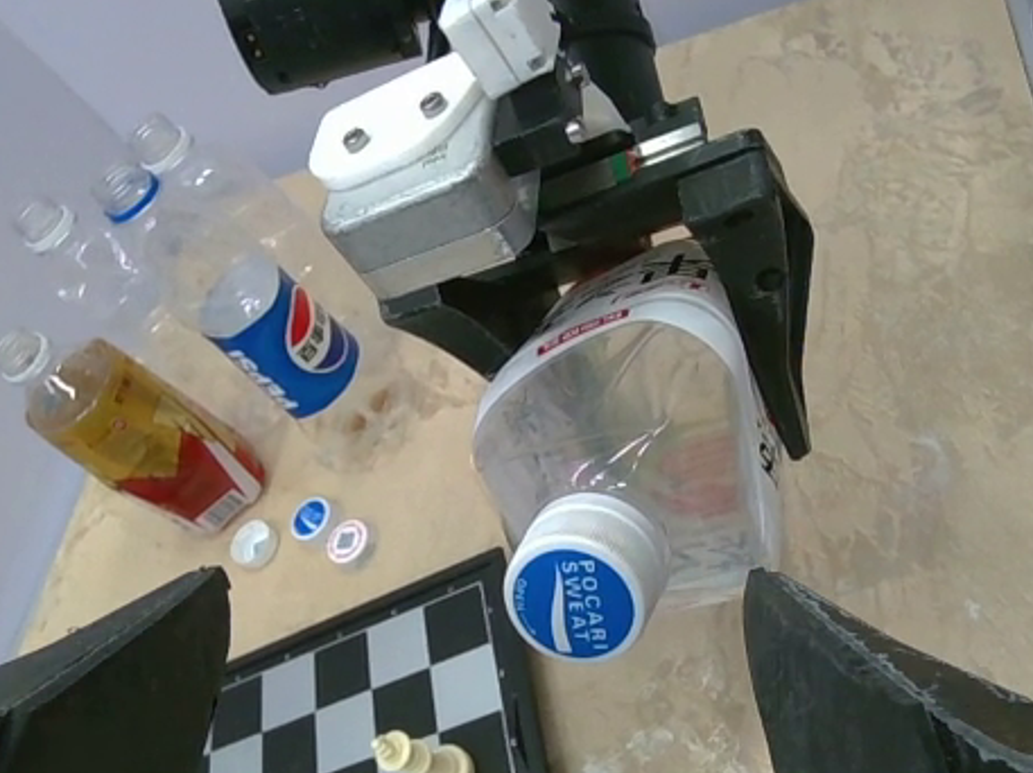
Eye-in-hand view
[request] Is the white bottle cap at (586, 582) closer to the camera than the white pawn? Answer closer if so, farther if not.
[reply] closer
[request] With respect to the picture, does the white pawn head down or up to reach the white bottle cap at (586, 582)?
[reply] up
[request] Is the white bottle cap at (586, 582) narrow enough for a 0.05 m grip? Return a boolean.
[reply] true
